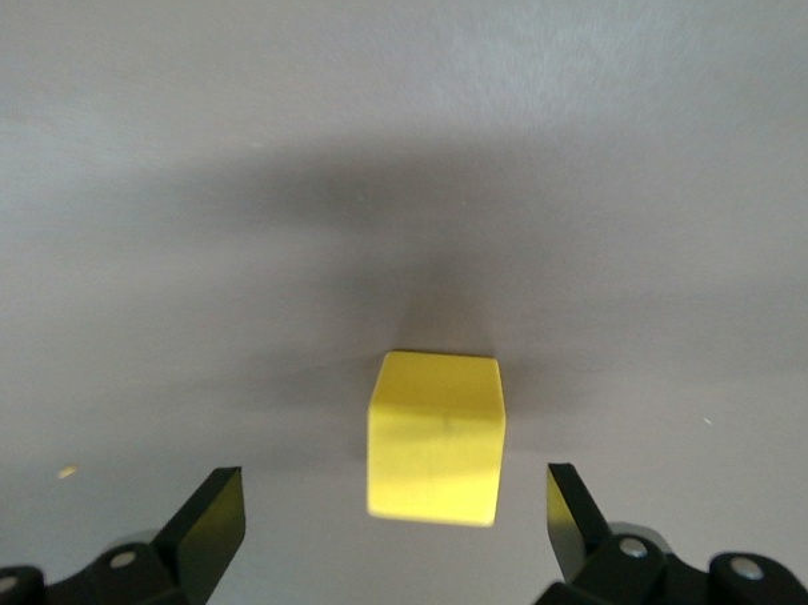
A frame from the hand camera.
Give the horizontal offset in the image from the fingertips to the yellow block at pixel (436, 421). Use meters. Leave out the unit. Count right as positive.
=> +0.014
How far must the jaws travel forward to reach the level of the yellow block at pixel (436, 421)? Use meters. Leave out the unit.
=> 0.030
